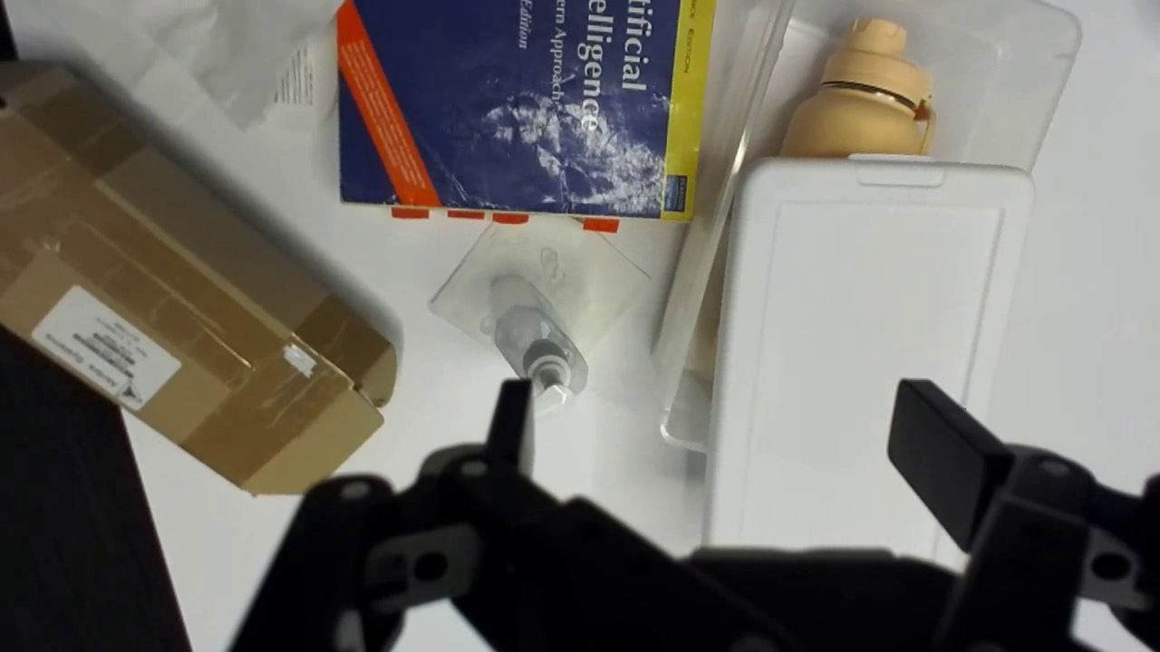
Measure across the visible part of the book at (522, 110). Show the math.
Physical span: about 24.1 cm
Edge pixels: (339, 110), (700, 110)
Span in pixels = 700 - 339 = 361 px
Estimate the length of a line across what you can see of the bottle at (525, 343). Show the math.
Physical span: about 4.2 cm
Edge pixels: (504, 357), (558, 323)
Span in pixels = sqrt((558 - 504)^2 + (357 - 323)^2) = 64 px
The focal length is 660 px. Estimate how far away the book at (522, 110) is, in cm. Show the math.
Distance from the camera = focal length * physical span / span in pixels = 660 * 24.1 / 361 = 44.1 cm
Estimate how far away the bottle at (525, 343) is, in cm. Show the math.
Distance from the camera = focal length * physical span / span in pixels = 660 * 4.2 / 64 = 43.3 cm
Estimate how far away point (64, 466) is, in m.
1.272
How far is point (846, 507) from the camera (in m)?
0.473
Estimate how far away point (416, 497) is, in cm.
11.5
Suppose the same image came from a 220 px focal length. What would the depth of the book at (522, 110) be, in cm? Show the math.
Distance from the camera = focal length * physical span / span in pixels = 220 * 24.1 / 361 = 14.7 cm
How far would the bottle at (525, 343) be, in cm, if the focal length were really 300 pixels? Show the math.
Distance from the camera = focal length * physical span / span in pixels = 300 * 4.2 / 64 = 19.7 cm
